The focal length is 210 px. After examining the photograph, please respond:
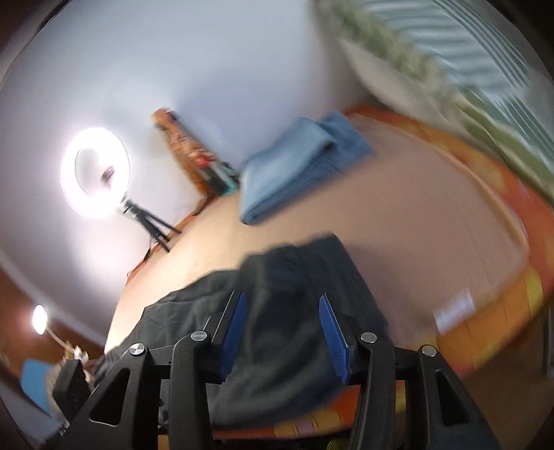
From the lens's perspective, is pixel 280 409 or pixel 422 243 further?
pixel 422 243

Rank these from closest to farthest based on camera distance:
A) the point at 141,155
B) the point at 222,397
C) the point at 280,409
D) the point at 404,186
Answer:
the point at 280,409 → the point at 222,397 → the point at 404,186 → the point at 141,155

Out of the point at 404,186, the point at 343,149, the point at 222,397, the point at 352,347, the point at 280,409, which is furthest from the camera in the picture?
the point at 343,149

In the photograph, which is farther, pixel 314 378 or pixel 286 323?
pixel 286 323

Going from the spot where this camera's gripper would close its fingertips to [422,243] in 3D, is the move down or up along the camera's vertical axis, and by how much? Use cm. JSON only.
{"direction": "up", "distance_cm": 3.1}

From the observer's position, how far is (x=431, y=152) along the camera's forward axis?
251 mm

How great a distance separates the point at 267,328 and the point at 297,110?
1.820 ft

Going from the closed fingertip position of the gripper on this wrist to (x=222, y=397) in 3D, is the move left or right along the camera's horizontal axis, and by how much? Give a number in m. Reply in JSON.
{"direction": "left", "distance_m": 0.060}

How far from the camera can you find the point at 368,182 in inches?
11.56

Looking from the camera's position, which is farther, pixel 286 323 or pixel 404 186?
pixel 404 186

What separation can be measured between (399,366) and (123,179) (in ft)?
2.356

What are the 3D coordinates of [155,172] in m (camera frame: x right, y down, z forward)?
(-0.380, -0.203, 0.561)

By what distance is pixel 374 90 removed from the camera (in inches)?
15.07

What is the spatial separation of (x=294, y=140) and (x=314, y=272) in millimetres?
344

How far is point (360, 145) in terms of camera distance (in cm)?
33.4

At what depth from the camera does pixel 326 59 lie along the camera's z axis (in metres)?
0.416

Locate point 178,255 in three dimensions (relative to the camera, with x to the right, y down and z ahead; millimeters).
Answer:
(-274, 47, 538)

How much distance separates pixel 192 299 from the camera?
30.5 centimetres

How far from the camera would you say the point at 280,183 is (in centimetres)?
37.3

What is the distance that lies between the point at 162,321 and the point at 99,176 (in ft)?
1.729

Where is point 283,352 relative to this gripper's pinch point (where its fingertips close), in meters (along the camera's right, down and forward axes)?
(0.003, 0.067, 0.045)

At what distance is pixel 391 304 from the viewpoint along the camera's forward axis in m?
0.175

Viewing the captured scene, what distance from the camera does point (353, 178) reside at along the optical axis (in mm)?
320

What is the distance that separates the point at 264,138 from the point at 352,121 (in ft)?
0.825

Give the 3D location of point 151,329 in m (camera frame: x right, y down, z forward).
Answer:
(-0.228, 0.163, 0.310)

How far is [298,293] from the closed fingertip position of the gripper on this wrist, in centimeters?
8.3

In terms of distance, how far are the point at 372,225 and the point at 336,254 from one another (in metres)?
0.069
